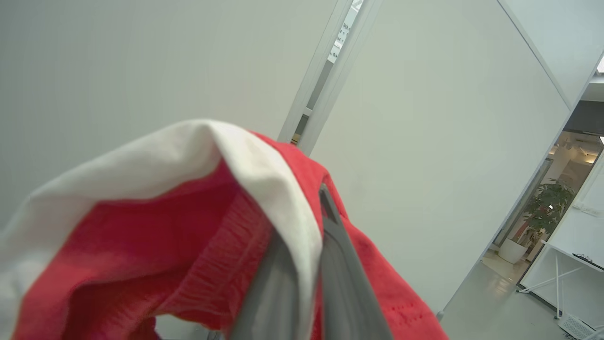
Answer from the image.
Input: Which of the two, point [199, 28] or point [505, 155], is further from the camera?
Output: Point [505, 155], I'd say.
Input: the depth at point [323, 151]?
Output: 560 millimeters or so.
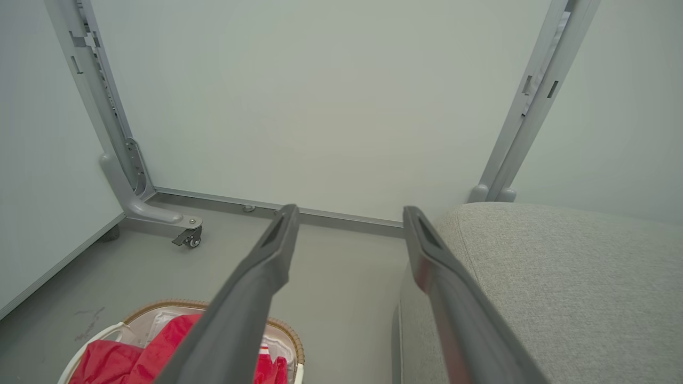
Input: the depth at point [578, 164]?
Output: 611 millimeters or so.
